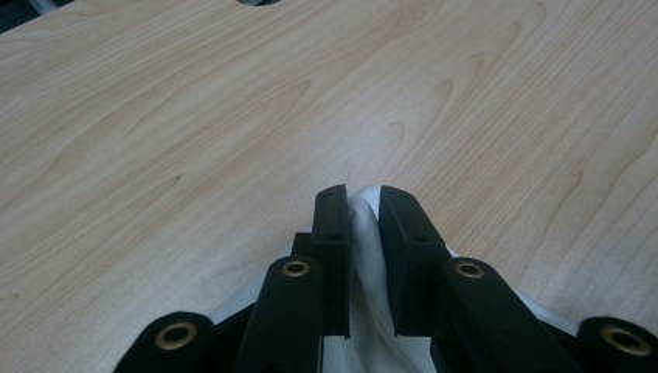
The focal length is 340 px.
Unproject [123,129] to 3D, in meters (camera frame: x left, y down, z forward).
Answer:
(0.124, -0.035, 0.202)

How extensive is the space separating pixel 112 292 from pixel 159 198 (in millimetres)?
51

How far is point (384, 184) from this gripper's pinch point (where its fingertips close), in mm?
74

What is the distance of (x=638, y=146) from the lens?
19.6 centimetres

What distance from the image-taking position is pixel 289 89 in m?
0.216

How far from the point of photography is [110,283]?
161mm

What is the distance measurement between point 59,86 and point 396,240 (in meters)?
0.248

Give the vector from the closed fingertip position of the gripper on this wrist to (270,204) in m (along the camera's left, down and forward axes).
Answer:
(0.040, 0.002, 0.066)

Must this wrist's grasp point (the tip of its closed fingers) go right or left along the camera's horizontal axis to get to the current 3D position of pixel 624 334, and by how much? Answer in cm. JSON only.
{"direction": "right", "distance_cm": 4.0}

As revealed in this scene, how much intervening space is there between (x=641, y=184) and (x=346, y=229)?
0.643 feet

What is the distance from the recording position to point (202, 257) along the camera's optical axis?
0.166m

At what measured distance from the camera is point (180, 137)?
199mm

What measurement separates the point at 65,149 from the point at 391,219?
0.667ft

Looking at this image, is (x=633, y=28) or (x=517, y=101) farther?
(x=633, y=28)

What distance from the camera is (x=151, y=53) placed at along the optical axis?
0.232m

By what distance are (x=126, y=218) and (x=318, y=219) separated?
13.6cm

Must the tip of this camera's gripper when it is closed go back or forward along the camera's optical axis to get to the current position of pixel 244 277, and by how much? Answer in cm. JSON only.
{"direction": "forward", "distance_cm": 4.8}

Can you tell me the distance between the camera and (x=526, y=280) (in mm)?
161

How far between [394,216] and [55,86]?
9.72 inches

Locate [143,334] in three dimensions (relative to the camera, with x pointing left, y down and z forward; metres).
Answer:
(0.031, 0.025, 0.057)

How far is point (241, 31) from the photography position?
242 mm

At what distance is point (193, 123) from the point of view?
20.4cm

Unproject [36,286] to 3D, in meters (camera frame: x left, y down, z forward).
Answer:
(0.140, 0.048, 0.160)

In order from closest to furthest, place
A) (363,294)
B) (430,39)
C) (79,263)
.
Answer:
(363,294) → (79,263) → (430,39)

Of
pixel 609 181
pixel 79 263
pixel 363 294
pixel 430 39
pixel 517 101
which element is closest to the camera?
pixel 363 294

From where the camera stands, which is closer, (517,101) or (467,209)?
(467,209)

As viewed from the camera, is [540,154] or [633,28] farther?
[633,28]
